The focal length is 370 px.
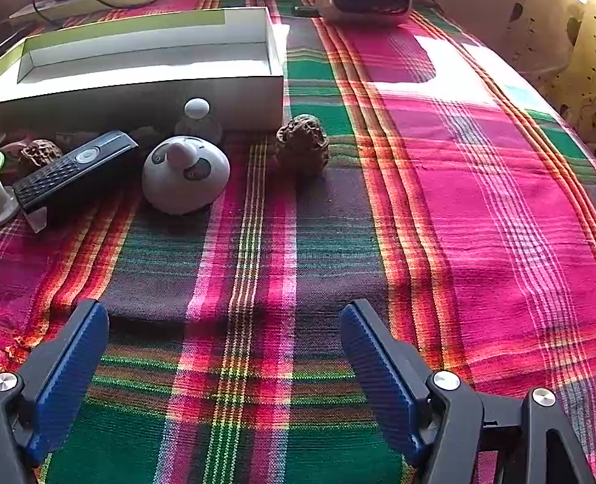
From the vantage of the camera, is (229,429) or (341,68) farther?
(341,68)

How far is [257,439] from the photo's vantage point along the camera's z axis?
0.108 meters

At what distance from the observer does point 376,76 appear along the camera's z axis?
27.8 centimetres

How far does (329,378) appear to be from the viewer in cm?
12.4

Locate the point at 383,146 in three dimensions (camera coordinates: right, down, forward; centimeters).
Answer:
(5.2, -5.5, 21.2)

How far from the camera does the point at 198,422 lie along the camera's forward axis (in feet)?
0.357

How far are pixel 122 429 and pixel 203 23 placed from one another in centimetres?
31.3

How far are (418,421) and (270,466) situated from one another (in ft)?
0.180

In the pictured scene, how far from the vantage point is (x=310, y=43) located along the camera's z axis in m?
0.316

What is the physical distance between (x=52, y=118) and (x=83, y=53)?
149mm

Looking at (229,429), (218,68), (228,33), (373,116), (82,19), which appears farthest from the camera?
(82,19)

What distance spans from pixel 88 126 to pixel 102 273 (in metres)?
0.107

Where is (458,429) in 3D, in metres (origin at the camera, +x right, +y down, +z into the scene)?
(0.034, 0.038, 0.064)

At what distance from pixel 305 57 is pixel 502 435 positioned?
0.300 meters

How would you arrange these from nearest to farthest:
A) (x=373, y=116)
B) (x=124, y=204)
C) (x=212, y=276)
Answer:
1. (x=212, y=276)
2. (x=124, y=204)
3. (x=373, y=116)

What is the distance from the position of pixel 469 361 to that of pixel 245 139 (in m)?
0.163

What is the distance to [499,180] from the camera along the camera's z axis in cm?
20.2

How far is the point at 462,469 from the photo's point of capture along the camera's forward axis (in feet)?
0.177

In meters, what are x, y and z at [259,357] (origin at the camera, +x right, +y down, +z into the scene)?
(-0.012, 0.041, 0.127)

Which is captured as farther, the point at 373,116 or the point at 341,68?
the point at 341,68

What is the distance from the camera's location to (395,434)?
0.250 feet

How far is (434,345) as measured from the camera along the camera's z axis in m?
0.134

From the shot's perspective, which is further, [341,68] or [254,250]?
[341,68]
